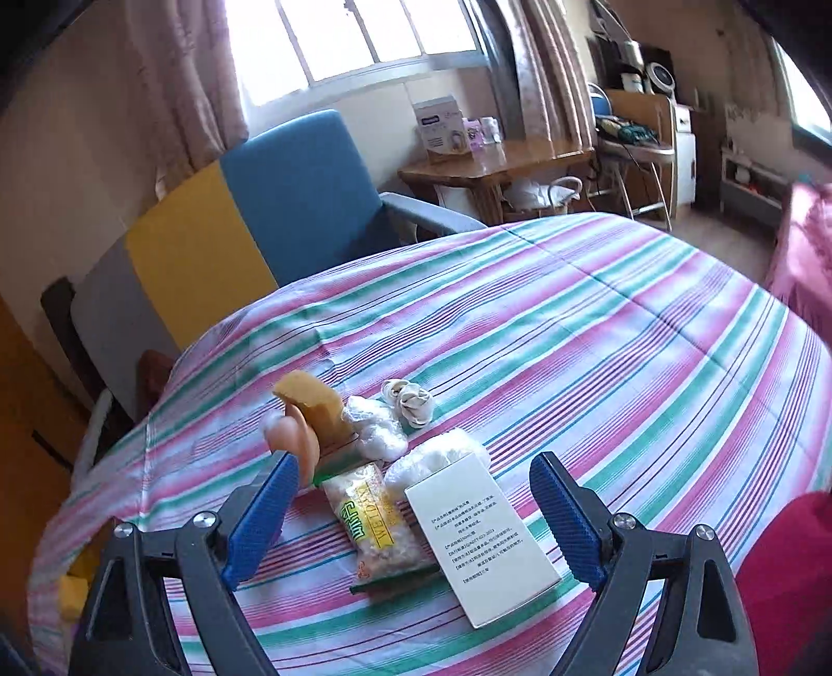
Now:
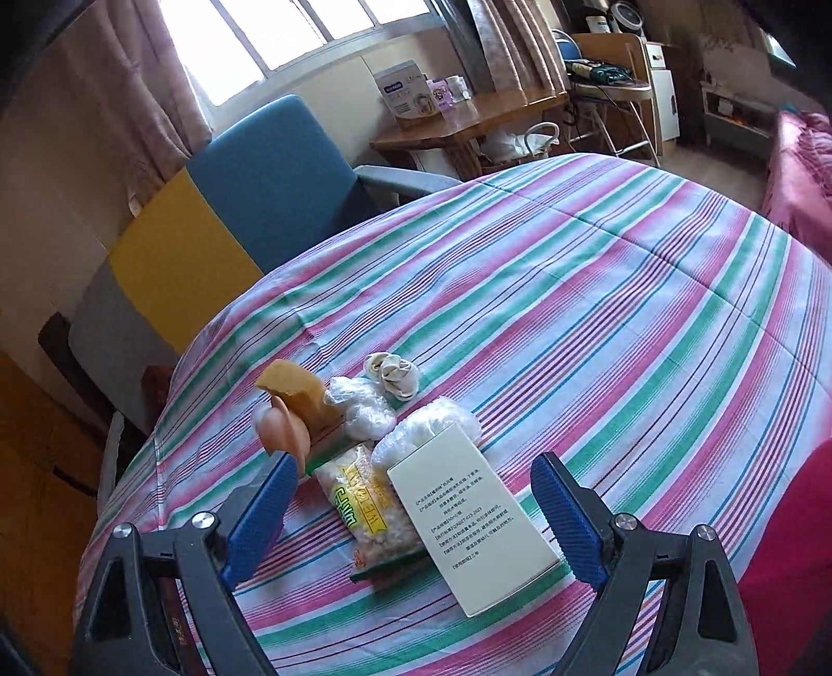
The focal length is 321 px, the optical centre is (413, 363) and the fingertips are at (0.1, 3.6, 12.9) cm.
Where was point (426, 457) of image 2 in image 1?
[442, 481]
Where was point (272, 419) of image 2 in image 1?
[286, 427]
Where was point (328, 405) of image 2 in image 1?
[345, 421]
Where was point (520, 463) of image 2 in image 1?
[524, 495]
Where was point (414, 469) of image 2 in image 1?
[431, 491]
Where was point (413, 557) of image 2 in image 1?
[414, 574]
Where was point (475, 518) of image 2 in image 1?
[487, 538]
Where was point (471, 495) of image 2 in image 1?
[485, 518]
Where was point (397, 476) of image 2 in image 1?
[413, 496]
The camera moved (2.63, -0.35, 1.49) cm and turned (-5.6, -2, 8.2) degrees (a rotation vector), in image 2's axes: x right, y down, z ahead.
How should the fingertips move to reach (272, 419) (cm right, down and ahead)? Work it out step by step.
Same point in image 1: (286, 427)
Lens distortion: too large to triangulate
Estimated depth: about 24.6 cm
Right of the camera: about -11.8 cm
Down from the camera: about 4.6 cm
Offset = (right, down, depth) - fingertips = (-11.8, 4.6, 24.6) - (0.1, 3.6, 12.9) = (-11.9, 1.0, 11.7) cm
Would closing now pinch that exact spot? no
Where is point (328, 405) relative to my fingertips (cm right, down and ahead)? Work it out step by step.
Same point in image 1: (345, 421)
Lens distortion: small
With the camera's turn undone = (345, 421) rotated by (5.6, 2, -8.2) degrees = (364, 397)
Shift in x = 364 - 328 = 36 px
Pixels from centre = 364 - 413 = -49 px
Depth = (focal length * move right - pixels from centre * move ahead) / shift = (321 * 2.63 - (-49) * 1.49) / 36 = (844.23 - (-73.01)) / 36 = 917.24 / 36 = 25.5 cm
Right of the camera: about -7.0 cm
Down from the camera: about 3.4 cm
Offset = (right, down, depth) - fingertips = (-7.0, 3.4, 25.5) - (0.1, 3.6, 12.9) = (-7.1, -0.2, 12.6) cm
Would closing now pinch that exact spot? no
